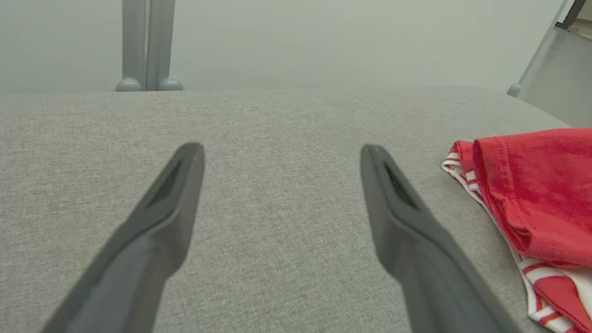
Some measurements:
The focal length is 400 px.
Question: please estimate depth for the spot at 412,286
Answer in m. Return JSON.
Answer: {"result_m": 0.078}

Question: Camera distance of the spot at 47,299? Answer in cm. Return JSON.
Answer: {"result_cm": 16.7}

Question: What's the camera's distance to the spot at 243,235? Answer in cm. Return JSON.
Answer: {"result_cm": 22.4}

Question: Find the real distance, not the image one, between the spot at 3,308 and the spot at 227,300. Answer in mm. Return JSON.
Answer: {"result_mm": 96}

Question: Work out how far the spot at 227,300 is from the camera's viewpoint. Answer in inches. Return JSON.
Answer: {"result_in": 7.5}

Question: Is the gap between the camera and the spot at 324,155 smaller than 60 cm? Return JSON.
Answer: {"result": true}

